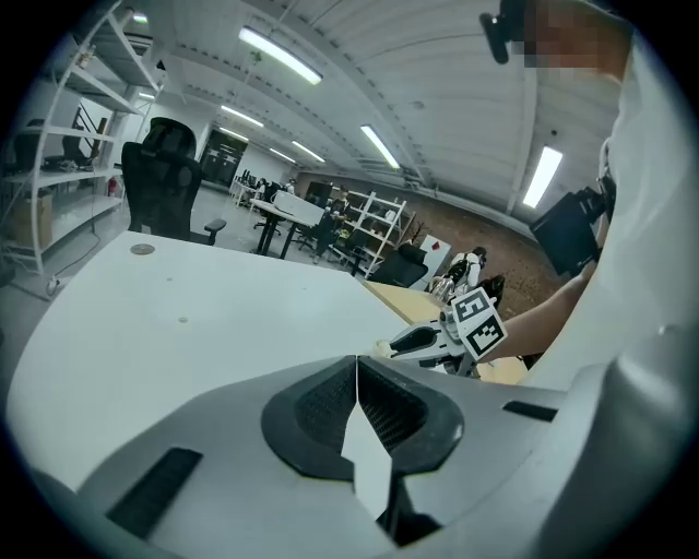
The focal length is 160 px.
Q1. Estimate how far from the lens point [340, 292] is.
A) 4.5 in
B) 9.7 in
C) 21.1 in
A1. C

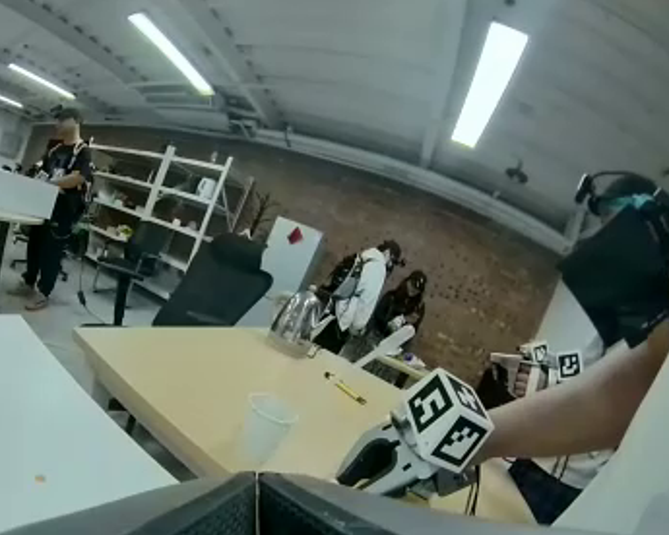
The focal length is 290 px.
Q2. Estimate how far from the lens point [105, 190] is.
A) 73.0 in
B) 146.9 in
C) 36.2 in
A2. B

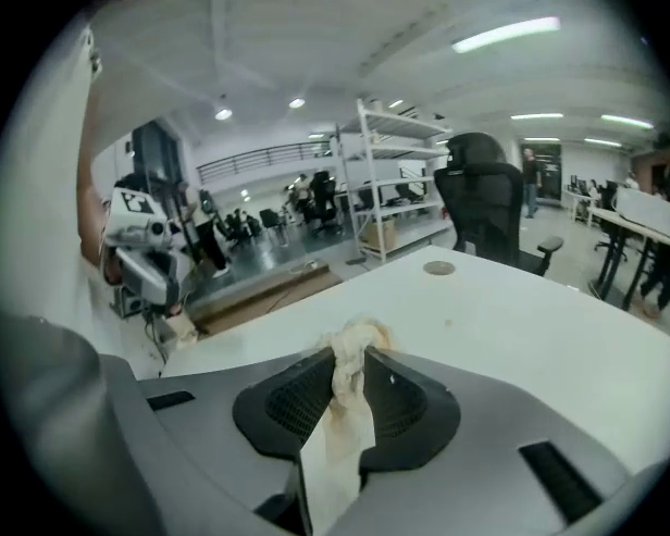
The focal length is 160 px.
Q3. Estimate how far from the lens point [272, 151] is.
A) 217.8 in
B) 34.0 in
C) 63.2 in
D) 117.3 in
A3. A

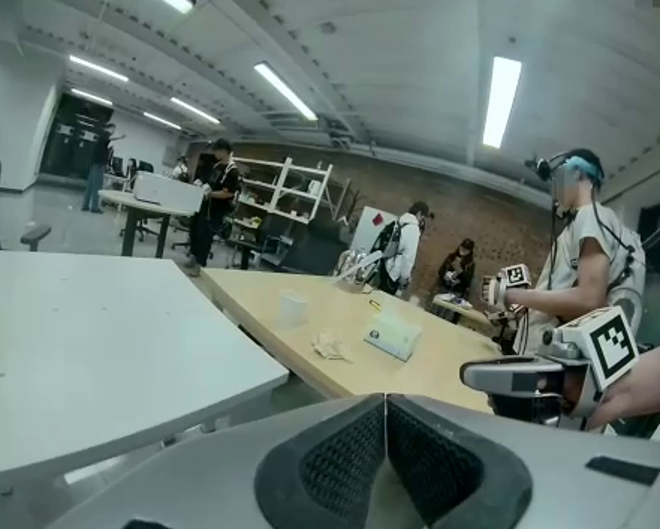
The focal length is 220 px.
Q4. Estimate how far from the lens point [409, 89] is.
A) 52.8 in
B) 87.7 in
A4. B

